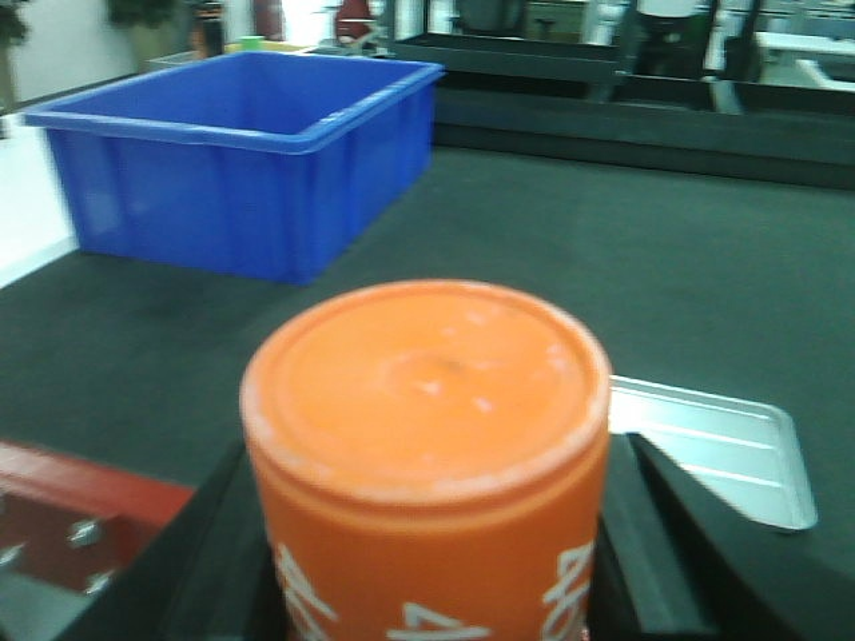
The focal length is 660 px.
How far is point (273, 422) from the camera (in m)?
0.077
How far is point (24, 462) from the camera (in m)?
0.483
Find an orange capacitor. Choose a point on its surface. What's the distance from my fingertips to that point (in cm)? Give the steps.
Where the fingertips would meet: pixel (428, 462), depth ≈ 12.0 cm
Orange capacitor: pixel (425, 442), depth ≈ 7.4 cm
Forward = object depth − fingertip depth = 7.4 − 12.0 = -4.6 cm
Right of the fingertips ≈ 0.0 cm
Down from the fingertips ≈ -1.4 cm
Total distance = √(forward² + right² + down²) = √((-4.6)² + 0.0² + (-1.4)²) = 4.8 cm
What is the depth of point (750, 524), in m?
0.082
